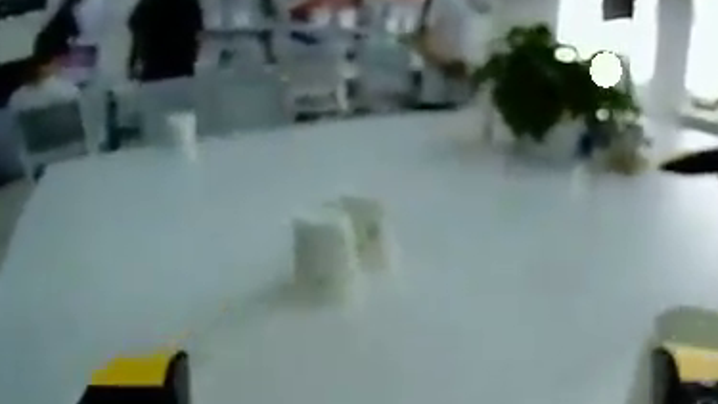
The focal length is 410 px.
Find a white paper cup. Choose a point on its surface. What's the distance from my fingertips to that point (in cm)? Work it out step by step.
Where the fingertips would meet: at (401, 339), depth ~ 12.4 cm
White paper cup: at (326, 257), depth ~ 36.2 cm
Ahead = object depth - fingertip depth = 36.2 - 12.4 = 23.8 cm
Right of the fingertips ~ -7.3 cm
Down from the fingertips ~ 1.8 cm
Distance = sqrt(ahead**2 + right**2 + down**2) = sqrt(23.8**2 + (-7.3)**2 + 1.8**2) = 25.0 cm
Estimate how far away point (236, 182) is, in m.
0.683
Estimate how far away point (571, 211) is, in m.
0.627
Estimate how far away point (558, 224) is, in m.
0.575
